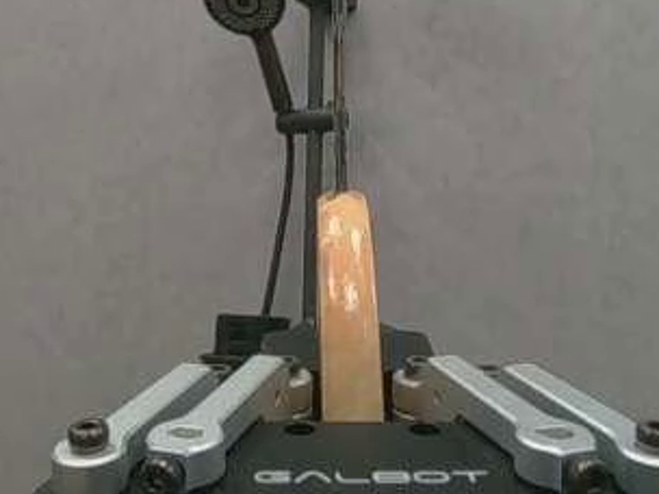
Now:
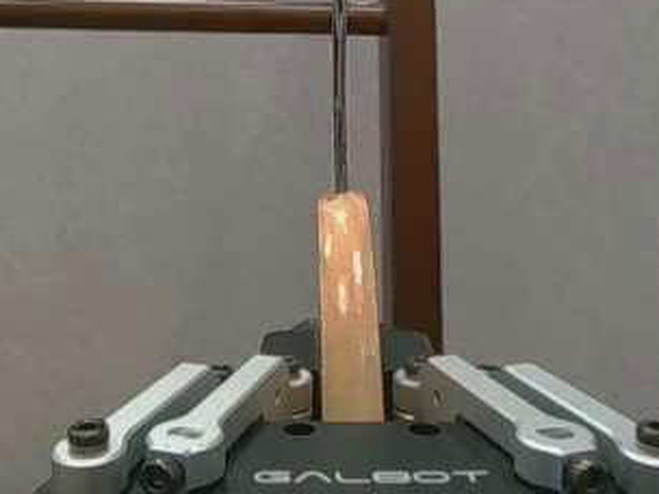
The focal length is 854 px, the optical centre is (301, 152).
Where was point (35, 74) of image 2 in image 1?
out of view
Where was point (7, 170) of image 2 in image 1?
out of view
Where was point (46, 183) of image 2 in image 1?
out of view
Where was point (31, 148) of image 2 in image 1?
out of view
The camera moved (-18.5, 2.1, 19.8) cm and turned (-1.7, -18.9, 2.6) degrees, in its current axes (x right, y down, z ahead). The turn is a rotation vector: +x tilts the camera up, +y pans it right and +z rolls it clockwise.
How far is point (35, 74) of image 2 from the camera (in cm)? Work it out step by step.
Same point in image 1: out of view, so can't triangulate
Estimated depth: about 147.3 cm
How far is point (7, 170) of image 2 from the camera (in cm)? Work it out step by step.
Same point in image 1: out of view, so can't triangulate
Estimated depth: about 144.6 cm
